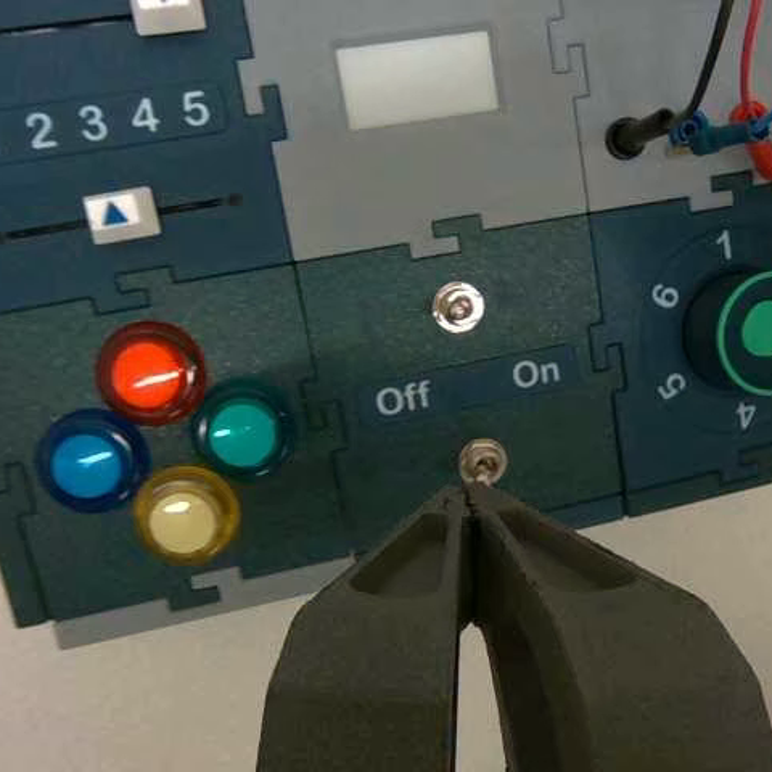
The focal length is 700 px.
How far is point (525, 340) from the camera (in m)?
0.234
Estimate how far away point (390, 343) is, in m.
0.226
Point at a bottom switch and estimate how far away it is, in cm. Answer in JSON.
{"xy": [480, 464], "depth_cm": 23.7}
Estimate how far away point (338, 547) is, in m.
0.234
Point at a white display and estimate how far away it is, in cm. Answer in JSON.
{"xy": [417, 78], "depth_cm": 21.5}
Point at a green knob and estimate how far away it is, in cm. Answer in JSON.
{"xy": [771, 336], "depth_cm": 22.6}
